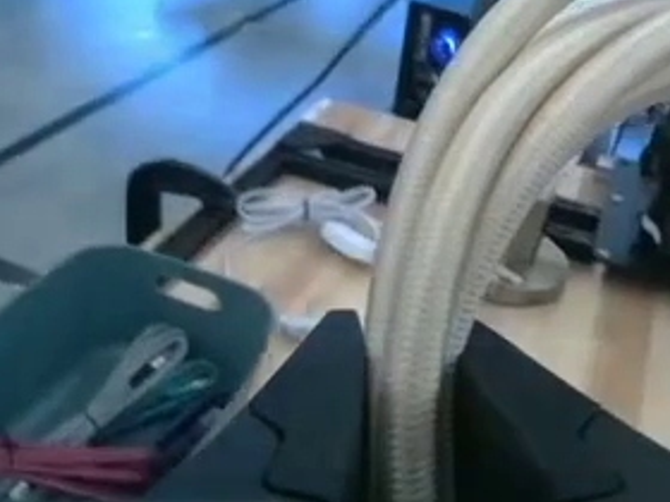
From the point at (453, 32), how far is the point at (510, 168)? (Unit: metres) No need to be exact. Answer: 2.5
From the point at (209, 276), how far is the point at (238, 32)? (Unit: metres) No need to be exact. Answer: 3.3
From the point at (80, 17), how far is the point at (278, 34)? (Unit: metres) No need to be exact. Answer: 0.9
